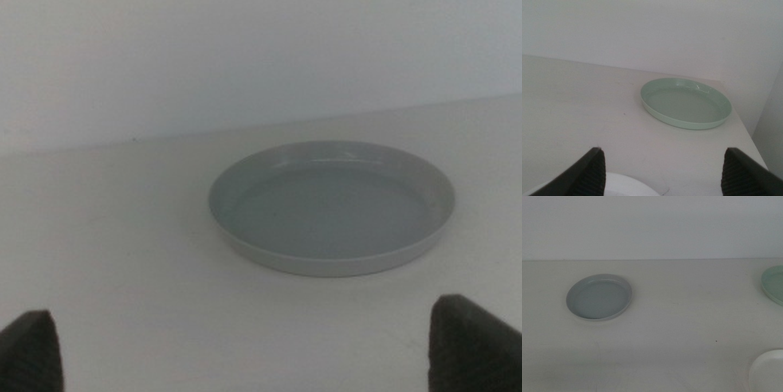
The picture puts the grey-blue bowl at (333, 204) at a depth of 0.50m.
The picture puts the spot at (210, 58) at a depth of 0.61m.
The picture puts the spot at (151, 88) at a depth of 0.62m.
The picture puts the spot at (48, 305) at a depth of 0.41m.
